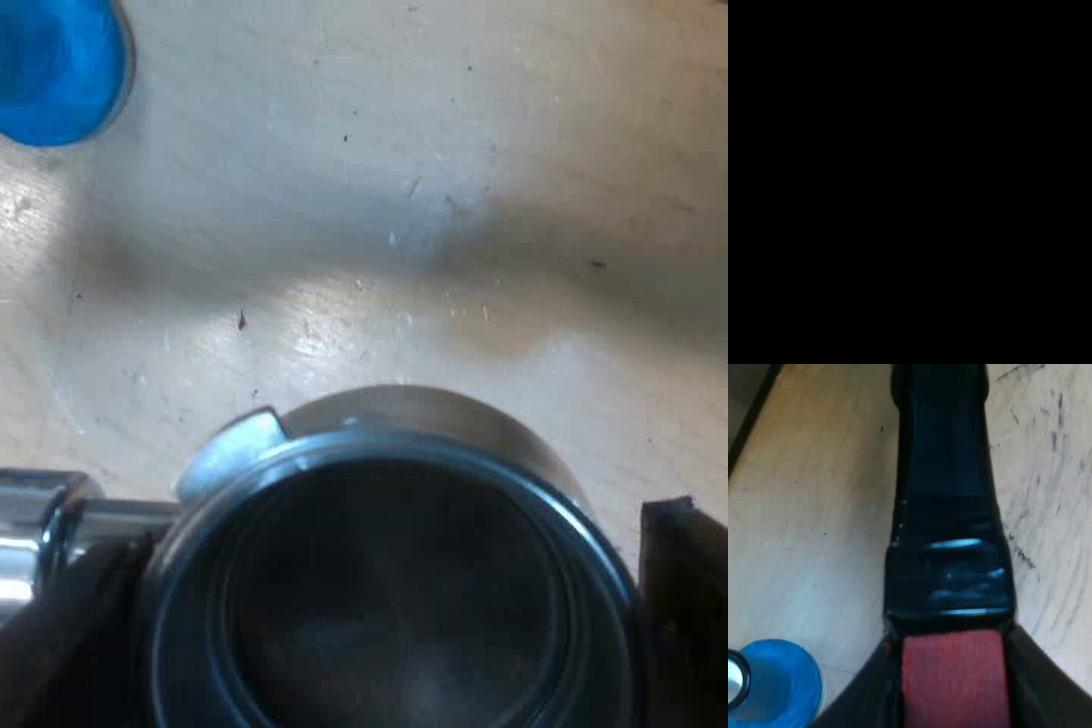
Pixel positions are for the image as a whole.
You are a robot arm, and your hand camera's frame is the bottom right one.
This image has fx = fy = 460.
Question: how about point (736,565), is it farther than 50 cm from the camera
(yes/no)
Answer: No.

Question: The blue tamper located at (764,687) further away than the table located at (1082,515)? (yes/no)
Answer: No.

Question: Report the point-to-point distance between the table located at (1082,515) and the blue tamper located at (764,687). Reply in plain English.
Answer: The distance is about 19.2 cm.

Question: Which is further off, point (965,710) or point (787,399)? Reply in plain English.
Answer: That's point (787,399).

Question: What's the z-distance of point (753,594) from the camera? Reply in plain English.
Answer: Maybe 25.3 cm.

